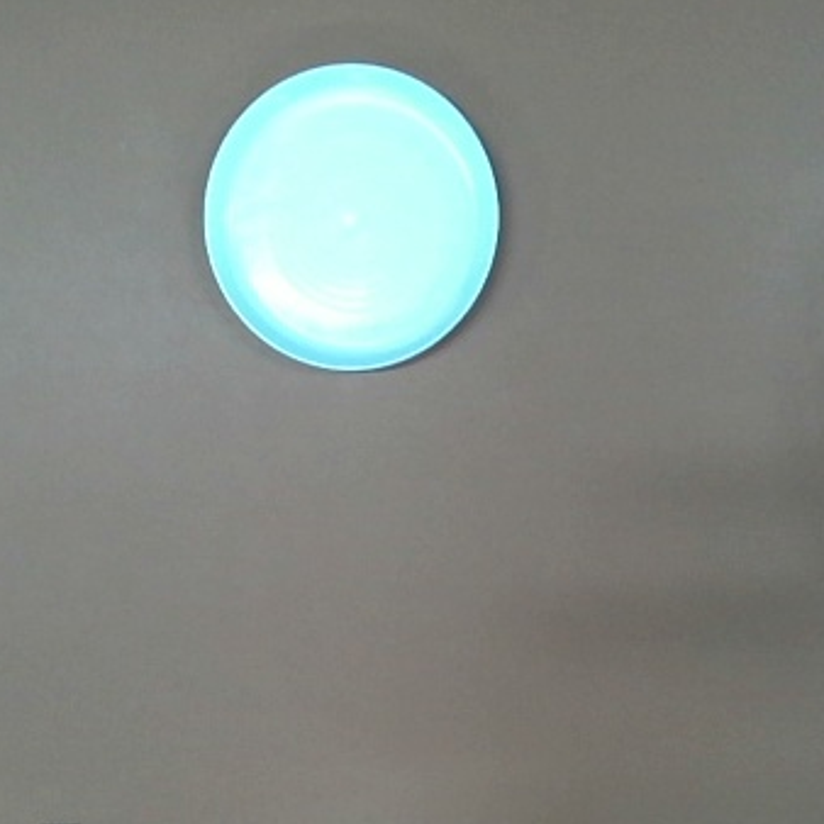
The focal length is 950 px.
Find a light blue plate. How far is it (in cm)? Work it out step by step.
Position in the image: (352, 206)
Edge pixels: (352, 64), (352, 369)
Size in the image = 369 - 64 = 305 px
Physical size ≈ 18.5 cm
Distance = focal length * physical size / size in the image = 950 * 18.5 / 305 = 57.6 cm
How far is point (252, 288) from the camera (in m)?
0.606
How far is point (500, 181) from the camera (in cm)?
59.8
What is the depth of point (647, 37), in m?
0.580
